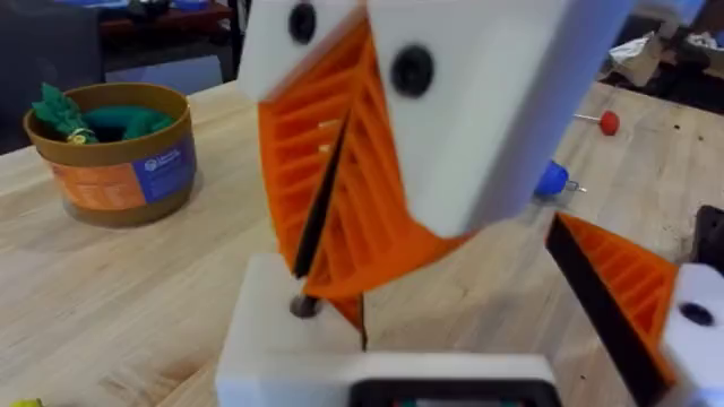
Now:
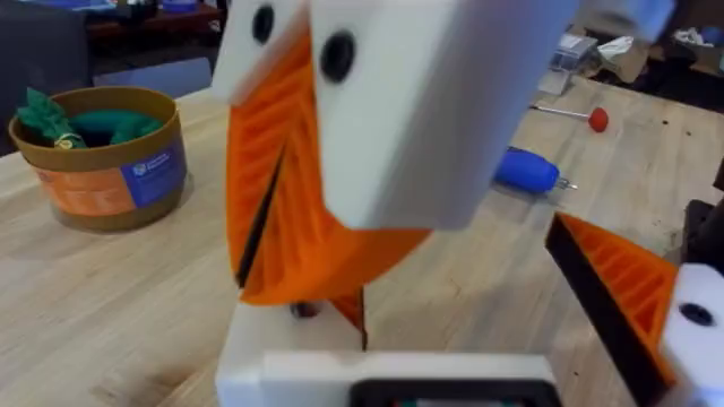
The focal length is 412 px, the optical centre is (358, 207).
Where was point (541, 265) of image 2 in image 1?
[549, 266]
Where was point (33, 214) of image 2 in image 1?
[45, 207]
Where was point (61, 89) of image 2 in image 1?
[74, 85]
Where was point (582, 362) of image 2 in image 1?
[588, 365]
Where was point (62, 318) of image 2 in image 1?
[73, 310]
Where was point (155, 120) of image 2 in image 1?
[167, 116]
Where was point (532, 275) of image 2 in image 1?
[540, 276]
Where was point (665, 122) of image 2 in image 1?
[677, 127]
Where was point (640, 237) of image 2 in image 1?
[650, 242]
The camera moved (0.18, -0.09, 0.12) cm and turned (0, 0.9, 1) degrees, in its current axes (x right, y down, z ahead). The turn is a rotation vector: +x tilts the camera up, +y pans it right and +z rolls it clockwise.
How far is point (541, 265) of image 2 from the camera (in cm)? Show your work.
Same point in image 1: (549, 266)
Lens distortion: small
With the camera's turn undone = (549, 266) rotated by (0, -0.9, -1) degrees = (542, 262)
Shift in y = 262 − 265 = -3 px, too small to triangulate
Depth ≈ 40.9 cm
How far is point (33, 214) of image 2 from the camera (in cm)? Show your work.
Same point in image 1: (45, 207)
Lens distortion: small
With the camera's turn undone = (45, 207) rotated by (0, -0.9, -1) degrees = (35, 213)
Shift in x = 35 − 33 = 2 px, too small to triangulate
Depth ≈ 41.7 cm
